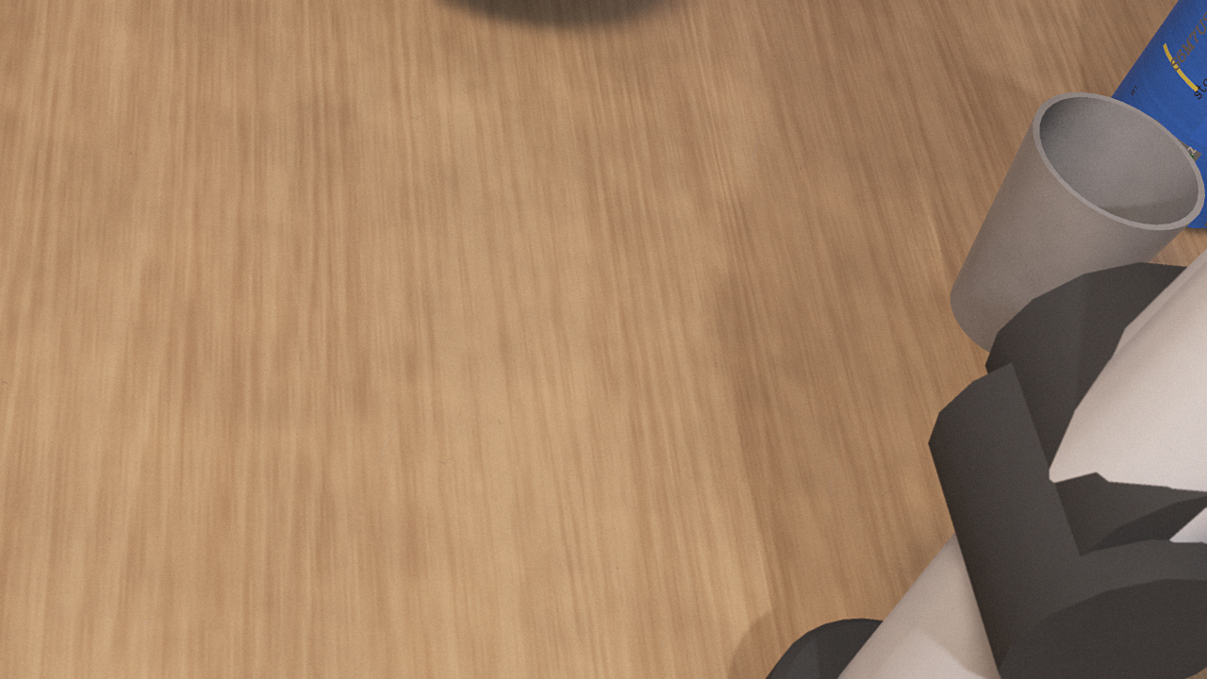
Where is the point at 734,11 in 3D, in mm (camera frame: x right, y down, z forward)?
(66, -166, 920)

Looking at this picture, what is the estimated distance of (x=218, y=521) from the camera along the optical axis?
2.110ft

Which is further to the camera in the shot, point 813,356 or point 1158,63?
point 1158,63

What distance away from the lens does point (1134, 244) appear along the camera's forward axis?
74.5cm

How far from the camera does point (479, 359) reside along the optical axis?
726mm

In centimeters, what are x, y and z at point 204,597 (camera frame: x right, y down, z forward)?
(-13.7, 8.8, 62.3)

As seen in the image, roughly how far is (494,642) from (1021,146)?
31.1 centimetres

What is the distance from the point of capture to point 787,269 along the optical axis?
32.00 inches

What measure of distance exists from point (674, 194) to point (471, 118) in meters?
0.097

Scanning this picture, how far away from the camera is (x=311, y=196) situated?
75.4 centimetres

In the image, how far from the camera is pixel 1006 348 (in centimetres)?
53.5

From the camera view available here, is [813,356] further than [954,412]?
Yes

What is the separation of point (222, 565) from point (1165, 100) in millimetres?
508

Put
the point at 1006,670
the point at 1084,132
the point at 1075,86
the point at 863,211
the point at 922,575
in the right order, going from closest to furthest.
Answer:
1. the point at 1006,670
2. the point at 922,575
3. the point at 1084,132
4. the point at 863,211
5. the point at 1075,86

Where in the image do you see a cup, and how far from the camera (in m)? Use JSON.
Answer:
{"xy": [1062, 224], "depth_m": 0.748}

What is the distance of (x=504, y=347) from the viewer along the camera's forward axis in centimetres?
73.4

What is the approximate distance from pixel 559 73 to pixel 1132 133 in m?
0.259

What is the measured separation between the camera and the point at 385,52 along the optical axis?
32.40 inches
